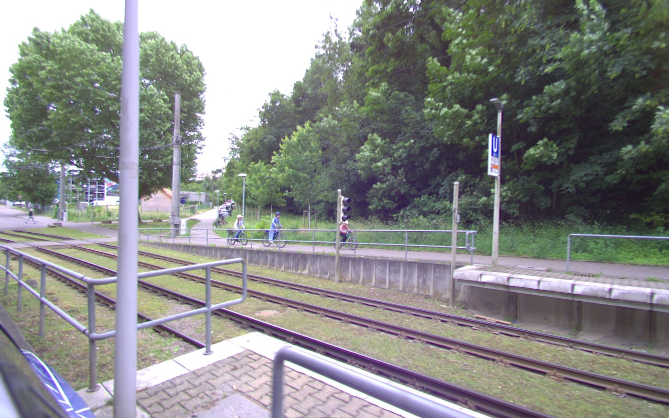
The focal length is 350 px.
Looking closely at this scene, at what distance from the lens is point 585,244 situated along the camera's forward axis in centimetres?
1084

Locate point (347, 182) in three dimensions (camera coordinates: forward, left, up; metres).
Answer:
(18.90, -1.01, 1.34)

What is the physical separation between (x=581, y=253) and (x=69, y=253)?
25290mm

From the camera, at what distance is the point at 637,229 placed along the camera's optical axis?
39.5ft

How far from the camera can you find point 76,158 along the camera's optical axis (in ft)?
113

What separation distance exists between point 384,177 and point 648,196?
10.5m

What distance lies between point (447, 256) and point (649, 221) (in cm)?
703

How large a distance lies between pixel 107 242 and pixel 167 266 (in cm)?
1186

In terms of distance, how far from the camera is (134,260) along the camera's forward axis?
18205 millimetres

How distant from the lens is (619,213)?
13.5m

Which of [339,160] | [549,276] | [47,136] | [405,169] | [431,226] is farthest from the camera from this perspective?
[47,136]

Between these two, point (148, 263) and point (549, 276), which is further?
point (148, 263)

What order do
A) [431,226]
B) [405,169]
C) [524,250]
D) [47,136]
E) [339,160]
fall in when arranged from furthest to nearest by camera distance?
1. [47,136]
2. [339,160]
3. [405,169]
4. [431,226]
5. [524,250]

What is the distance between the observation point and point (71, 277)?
44.2ft

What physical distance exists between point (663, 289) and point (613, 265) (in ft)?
9.88

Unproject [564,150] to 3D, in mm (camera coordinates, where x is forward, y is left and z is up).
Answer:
(11643, -7867, 1863)

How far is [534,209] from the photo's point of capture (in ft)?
46.1

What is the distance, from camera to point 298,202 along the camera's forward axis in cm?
2313

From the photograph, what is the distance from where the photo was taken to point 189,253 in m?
19.7

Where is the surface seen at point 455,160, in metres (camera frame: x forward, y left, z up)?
(17.71, -6.42, 2.37)

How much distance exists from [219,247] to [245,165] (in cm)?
5108

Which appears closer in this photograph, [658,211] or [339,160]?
[658,211]

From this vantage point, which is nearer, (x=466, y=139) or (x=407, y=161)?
(x=466, y=139)
